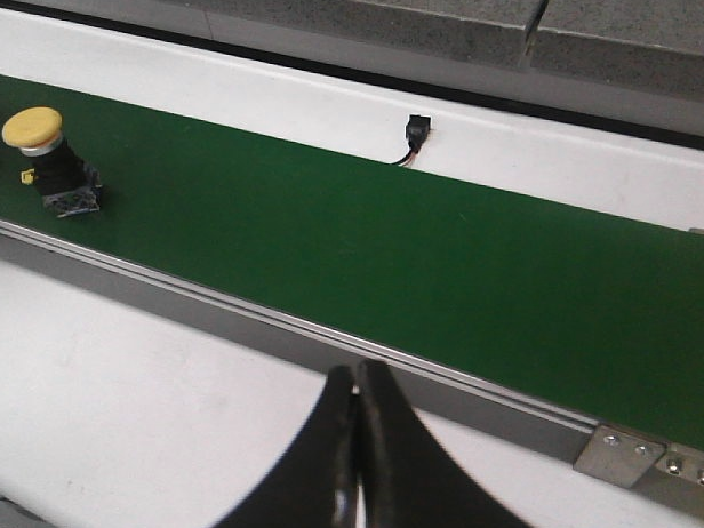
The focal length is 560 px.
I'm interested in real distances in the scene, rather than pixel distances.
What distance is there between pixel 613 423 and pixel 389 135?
1.130 feet

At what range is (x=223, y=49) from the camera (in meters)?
0.661

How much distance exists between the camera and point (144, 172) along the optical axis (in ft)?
1.453

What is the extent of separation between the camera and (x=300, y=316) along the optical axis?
1.147ft

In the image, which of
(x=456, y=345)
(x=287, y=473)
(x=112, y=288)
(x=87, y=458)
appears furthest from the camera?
(x=112, y=288)

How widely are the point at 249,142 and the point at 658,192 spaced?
345 millimetres

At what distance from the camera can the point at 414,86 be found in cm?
58.6

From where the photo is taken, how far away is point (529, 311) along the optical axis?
1.110 ft

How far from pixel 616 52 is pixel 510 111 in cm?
11.5

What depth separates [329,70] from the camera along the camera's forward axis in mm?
617

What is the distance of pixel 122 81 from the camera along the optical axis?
2.105 ft

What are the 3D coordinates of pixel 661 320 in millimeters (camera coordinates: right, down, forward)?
(179, 33, 328)

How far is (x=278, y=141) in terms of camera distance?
45.1 cm

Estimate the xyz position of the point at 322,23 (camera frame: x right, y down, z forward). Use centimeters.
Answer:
(-2.9, -24.0, 56.0)

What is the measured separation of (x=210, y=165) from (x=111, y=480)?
233mm

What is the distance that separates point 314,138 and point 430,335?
0.953 ft

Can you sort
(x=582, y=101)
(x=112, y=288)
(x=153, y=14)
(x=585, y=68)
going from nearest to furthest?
(x=112, y=288) < (x=585, y=68) < (x=582, y=101) < (x=153, y=14)

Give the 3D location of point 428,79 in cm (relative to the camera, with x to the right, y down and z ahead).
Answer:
(7.8, -18.9, 57.5)

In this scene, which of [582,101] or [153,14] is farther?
[153,14]

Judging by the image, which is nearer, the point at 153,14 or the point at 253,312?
the point at 253,312

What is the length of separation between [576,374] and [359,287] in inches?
5.33

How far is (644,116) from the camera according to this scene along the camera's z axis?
508 mm

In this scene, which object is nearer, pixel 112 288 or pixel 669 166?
pixel 112 288
